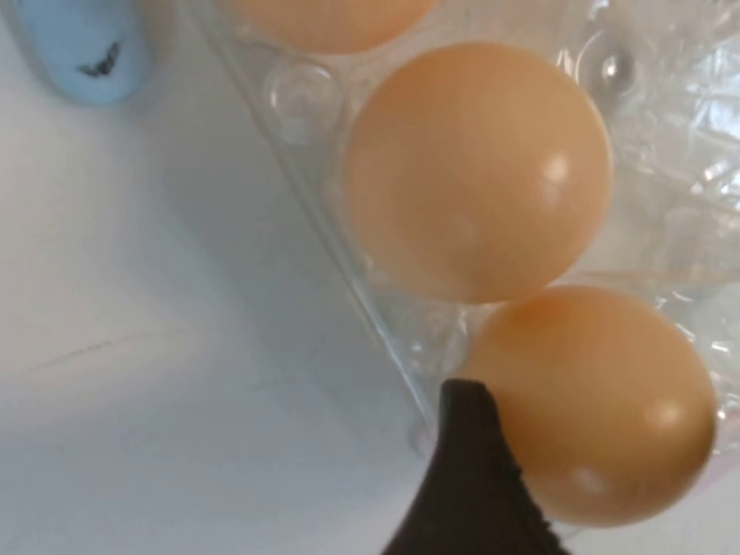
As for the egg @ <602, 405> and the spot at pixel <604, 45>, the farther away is the spot at pixel <604, 45>.
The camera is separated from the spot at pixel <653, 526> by 16 centimetres.
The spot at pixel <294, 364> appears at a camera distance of 14 centimetres.
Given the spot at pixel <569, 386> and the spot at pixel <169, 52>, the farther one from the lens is the spot at pixel <169, 52>.
